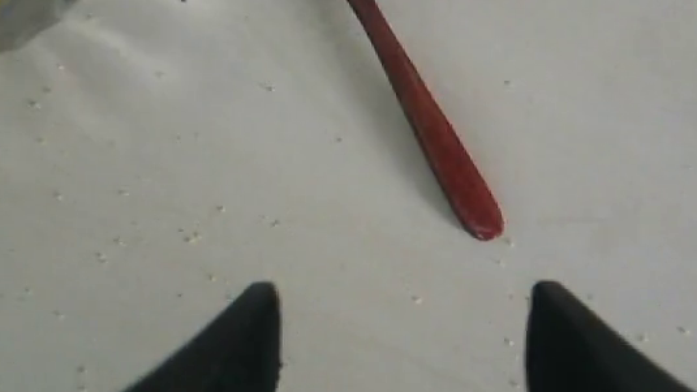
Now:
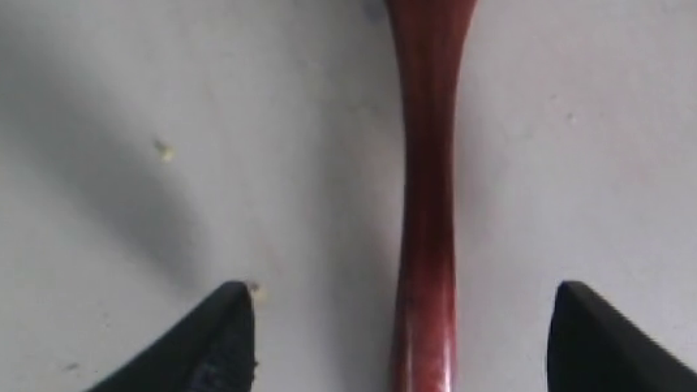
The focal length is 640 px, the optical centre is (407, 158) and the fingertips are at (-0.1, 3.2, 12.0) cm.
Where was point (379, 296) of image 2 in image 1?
[392, 107]
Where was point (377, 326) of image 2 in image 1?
[404, 127]
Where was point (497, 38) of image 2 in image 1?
out of view
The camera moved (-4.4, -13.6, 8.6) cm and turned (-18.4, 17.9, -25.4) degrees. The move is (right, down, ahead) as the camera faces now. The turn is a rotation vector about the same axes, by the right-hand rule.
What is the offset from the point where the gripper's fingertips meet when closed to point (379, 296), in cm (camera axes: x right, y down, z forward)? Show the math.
Same point in image 1: (392, 107)
Lens distortion: small
With the camera's turn undone = (392, 107) rotated by (18.4, -17.9, 25.4) degrees = (256, -166)
Parallax in y = -166 - 296 = -462 px
Pixels from centre = -166 - 158 = -324 px
Depth = (focal length × move down - pixels from centre × move ahead) / parallax = (640 × (-13.6) - (-324) × 8.6) / (-462) = (-8704 - (-2786.4)) / (-462) = -5917.6 / (-462) = 12.8 cm
Right of the camera = (x - centre x) × depth / focal length = (379 - 407) × 12.8 / 640 = -0.6 cm
Down from the camera = (y - centre y) × depth / focal length = (296 - 158) × 12.8 / 640 = 2.8 cm
Offset = (right, down, depth) - fingertips = (-0.6, 2.8, 12.8) - (-0.1, 3.2, 12.0) = (-0.5, -0.4, 0.8) cm
Between the fingers? maybe
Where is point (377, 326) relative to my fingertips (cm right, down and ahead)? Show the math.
Same point in image 1: (404, 127)
Lens distortion: small
With the camera's turn undone = (404, 127) rotated by (18.4, -17.9, 25.4) degrees = (260, -137)
Parallax in y = -137 - 326 = -463 px
Pixels from centre = -137 - 158 = -295 px
Depth = (focal length × move down - pixels from centre × move ahead) / parallax = (640 × (-13.6) - (-295) × 8.6) / (-463) = (-8704 - (-2537)) / (-463) = -6167 / (-463) = 13.3 cm
Right of the camera = (x - centre x) × depth / focal length = (377 - 407) × 13.3 / 640 = -0.6 cm
Down from the camera = (y - centre y) × depth / focal length = (326 - 158) × 13.3 / 640 = 3.5 cm
Offset = (right, down, depth) - fingertips = (-0.6, 3.5, 13.3) - (-0.1, 3.2, 12.0) = (-0.5, 0.3, 1.3) cm
Between the fingers? maybe
